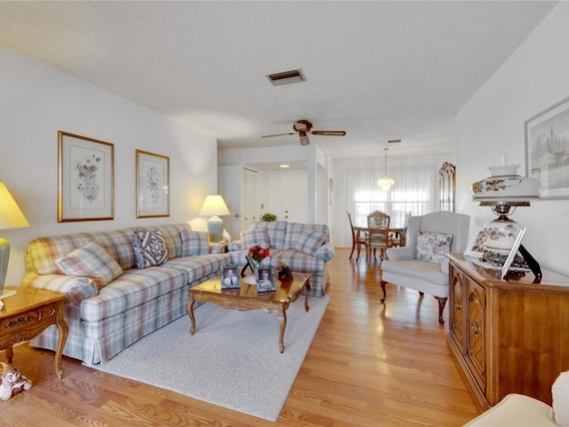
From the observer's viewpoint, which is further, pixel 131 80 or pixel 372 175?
pixel 372 175

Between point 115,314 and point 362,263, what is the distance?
14.8ft

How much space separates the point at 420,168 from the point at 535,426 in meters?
6.63

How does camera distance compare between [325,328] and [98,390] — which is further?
[325,328]

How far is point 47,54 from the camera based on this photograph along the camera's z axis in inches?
88.1

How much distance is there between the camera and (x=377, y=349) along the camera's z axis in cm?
223

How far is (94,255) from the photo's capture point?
224 cm

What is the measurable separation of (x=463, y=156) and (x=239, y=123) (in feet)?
10.3

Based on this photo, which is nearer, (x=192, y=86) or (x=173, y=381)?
(x=173, y=381)

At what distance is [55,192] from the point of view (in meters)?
2.51

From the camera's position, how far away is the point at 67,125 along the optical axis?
102 inches

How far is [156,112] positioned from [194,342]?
3.06 meters

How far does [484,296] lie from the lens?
60.9 inches

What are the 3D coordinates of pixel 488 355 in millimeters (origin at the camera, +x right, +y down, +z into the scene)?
(1103, 768, 1479)

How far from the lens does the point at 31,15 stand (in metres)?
1.77

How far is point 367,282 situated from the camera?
4.13 meters

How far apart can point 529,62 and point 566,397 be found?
2279 millimetres

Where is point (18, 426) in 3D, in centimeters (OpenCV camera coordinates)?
(-145, 116, 140)

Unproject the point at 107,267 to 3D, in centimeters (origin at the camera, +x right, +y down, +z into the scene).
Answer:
(-155, 47, 228)

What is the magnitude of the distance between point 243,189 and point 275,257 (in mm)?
2798

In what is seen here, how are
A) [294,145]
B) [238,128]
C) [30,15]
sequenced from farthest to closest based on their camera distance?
[294,145] → [238,128] → [30,15]

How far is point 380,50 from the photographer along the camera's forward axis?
2.24 m

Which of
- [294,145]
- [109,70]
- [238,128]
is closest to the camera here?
[109,70]
